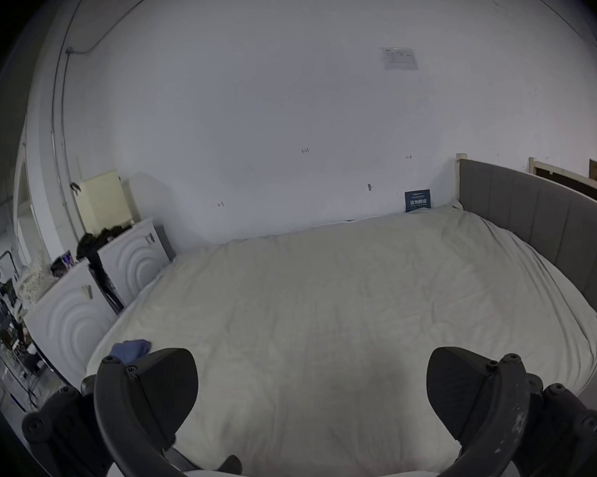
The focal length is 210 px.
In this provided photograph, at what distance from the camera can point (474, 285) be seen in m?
0.46

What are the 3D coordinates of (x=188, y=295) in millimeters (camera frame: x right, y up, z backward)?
(-499, -249, -825)

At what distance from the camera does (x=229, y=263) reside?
3.404ft

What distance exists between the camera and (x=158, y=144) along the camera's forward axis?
1217 millimetres

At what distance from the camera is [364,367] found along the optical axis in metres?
0.38

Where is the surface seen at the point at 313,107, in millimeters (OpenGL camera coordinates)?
(72, 755, -1030)

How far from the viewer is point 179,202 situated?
1.39 meters

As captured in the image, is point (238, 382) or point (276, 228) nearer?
point (238, 382)

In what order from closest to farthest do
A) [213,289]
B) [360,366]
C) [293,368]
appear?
[360,366] < [293,368] < [213,289]

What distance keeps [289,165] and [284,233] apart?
0.45m

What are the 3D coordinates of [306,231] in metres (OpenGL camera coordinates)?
(0.049, 0.044, -1.222)

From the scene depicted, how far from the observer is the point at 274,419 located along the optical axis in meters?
0.31

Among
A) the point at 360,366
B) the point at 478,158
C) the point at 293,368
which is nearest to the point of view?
the point at 360,366

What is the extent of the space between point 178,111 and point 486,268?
1864 millimetres

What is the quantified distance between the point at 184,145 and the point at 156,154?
0.940 ft

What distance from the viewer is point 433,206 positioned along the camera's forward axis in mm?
1145

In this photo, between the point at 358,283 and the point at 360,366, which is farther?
the point at 358,283

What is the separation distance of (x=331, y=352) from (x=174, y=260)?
126.1cm

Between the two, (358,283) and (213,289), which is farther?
(213,289)

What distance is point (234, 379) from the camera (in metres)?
0.42

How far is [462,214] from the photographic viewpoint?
87.1 cm

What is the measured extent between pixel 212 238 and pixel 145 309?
2.525 ft

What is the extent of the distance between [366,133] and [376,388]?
3.912 ft
